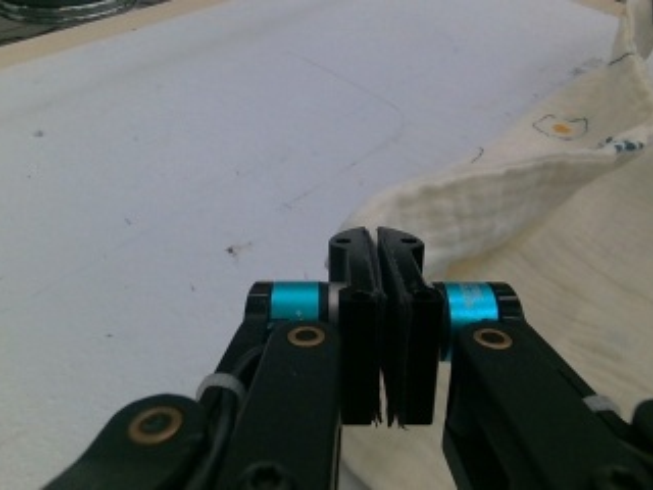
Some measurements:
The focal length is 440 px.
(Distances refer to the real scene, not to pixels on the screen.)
[INFO] dist point x=623, y=366 to point x=25, y=437: 24 cm
[INFO] front-most of point x=227, y=278, point x=280, y=390: point x=280, y=390
[INFO] point x=25, y=437 depth value: 15 cm
[INFO] larger camera distance point x=623, y=366 or point x=113, y=82: point x=113, y=82
[INFO] closest between point x=160, y=309 and point x=45, y=439: point x=45, y=439
[INFO] line length point x=280, y=390 to point x=113, y=82: 32 cm
